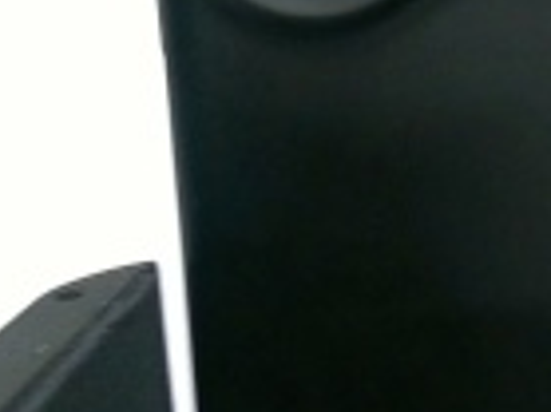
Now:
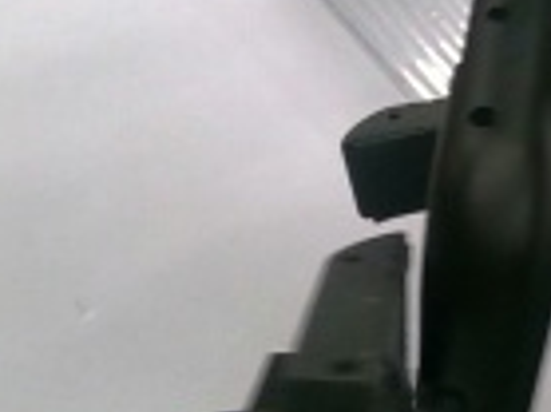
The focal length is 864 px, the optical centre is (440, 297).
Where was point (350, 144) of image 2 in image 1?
moved
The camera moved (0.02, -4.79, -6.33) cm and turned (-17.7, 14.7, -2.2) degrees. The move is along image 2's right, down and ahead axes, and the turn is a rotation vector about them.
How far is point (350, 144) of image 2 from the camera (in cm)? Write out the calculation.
In image 1: it moved, so can't triangulate
Depth: about 16.9 cm
